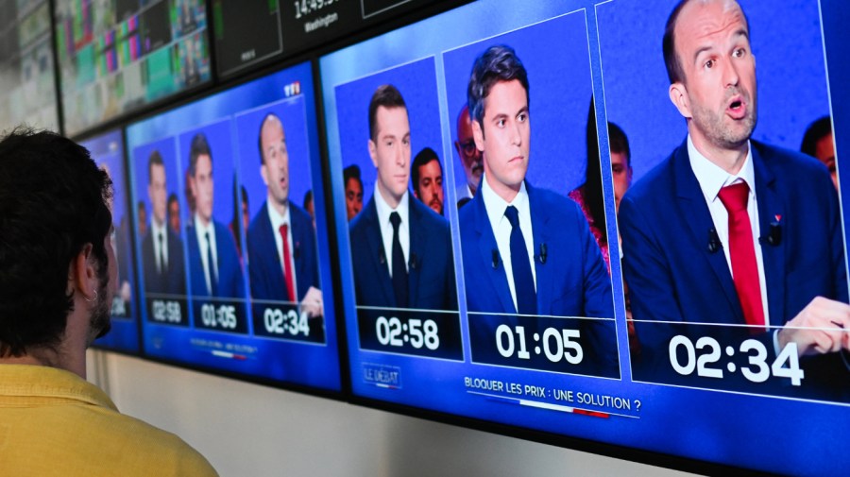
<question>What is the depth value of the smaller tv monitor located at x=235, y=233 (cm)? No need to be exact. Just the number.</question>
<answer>293</answer>
